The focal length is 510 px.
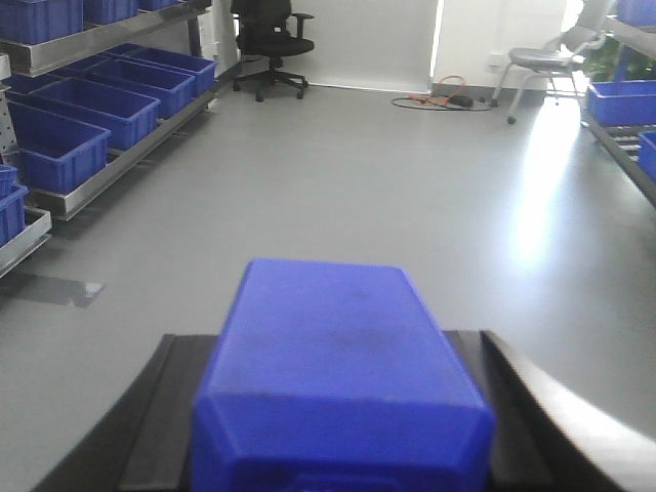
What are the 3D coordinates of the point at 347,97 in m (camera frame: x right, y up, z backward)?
(0.170, 1.032, -3.999)

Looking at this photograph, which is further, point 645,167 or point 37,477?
point 645,167

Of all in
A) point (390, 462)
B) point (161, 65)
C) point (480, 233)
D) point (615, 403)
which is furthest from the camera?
point (161, 65)

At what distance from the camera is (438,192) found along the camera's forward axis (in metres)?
2.557

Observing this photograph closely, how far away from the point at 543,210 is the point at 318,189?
109.6 cm

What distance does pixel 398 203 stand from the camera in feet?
7.962

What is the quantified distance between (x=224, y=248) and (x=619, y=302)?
4.861 feet

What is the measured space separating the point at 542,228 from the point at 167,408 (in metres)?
2.402

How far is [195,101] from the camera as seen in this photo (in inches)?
119.94

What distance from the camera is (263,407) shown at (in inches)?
2.69

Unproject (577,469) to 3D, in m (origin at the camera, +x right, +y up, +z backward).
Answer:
(0.035, -0.033, -0.069)

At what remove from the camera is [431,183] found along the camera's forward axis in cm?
263.9

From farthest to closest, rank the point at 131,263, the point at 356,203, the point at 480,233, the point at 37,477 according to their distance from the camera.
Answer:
the point at 356,203, the point at 480,233, the point at 131,263, the point at 37,477

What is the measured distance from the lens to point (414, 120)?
3577 millimetres

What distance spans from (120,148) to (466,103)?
2640mm

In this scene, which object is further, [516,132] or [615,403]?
[516,132]

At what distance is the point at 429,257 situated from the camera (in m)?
2.017

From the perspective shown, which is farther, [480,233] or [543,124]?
[543,124]

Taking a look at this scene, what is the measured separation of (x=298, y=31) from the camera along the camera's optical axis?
397.4 centimetres

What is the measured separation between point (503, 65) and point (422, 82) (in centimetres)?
63.3

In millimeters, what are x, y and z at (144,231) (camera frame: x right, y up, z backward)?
(-764, -16, -2109)

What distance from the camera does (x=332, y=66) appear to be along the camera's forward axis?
4229 millimetres

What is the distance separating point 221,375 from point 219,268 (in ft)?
6.136
